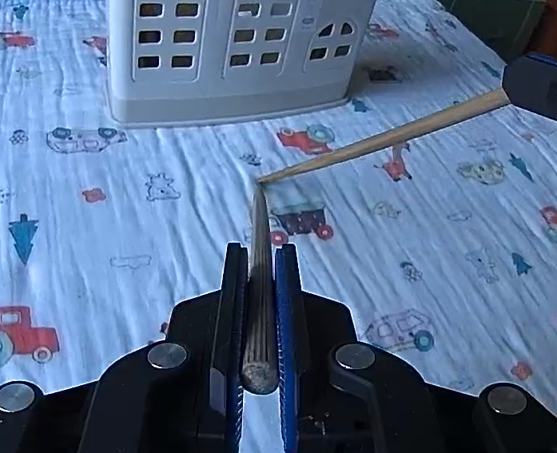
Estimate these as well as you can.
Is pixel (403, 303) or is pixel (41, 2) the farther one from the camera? Pixel (41, 2).
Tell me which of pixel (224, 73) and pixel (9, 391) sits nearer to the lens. Pixel (9, 391).
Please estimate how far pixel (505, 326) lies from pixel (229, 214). ~7.3 inches.
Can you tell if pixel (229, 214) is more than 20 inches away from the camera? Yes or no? No.
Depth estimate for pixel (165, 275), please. ~10.4 inches.
